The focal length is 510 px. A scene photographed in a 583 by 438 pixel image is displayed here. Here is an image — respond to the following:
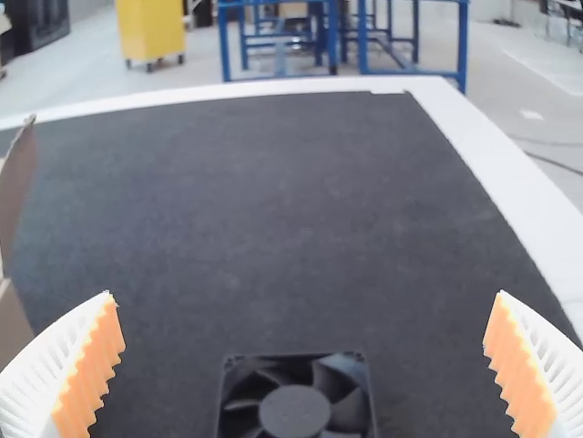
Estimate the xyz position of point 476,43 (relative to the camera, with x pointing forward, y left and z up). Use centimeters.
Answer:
(554.0, -224.4, 234.5)

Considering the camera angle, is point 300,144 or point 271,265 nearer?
point 271,265

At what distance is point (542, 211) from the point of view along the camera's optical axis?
0.553 meters

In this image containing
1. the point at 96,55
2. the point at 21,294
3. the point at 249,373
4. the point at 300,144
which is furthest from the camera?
the point at 96,55

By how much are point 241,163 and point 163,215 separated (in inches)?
6.16

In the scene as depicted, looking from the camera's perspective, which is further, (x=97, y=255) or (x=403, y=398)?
(x=97, y=255)

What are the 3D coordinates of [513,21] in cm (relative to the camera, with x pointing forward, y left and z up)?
(622.7, -321.4, 311.8)

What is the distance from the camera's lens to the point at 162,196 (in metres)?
0.593

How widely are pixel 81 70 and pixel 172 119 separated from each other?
4.829m

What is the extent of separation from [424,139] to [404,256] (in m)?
0.319

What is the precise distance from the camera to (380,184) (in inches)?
23.43

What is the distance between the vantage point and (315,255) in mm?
474

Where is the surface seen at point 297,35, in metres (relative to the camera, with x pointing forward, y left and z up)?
(4.266, 0.008, 1.769)

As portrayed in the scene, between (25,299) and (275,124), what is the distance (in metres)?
0.504

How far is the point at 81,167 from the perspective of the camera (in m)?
0.698

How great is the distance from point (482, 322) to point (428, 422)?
11.4 cm

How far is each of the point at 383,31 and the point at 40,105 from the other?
11.022 ft

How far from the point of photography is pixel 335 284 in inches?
17.06

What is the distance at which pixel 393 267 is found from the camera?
451 mm

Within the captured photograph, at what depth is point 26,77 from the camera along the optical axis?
16.760ft

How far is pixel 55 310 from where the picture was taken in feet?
1.338

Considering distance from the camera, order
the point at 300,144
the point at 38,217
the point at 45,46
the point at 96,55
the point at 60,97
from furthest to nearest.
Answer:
the point at 45,46
the point at 96,55
the point at 60,97
the point at 300,144
the point at 38,217

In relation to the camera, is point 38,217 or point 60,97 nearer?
point 38,217
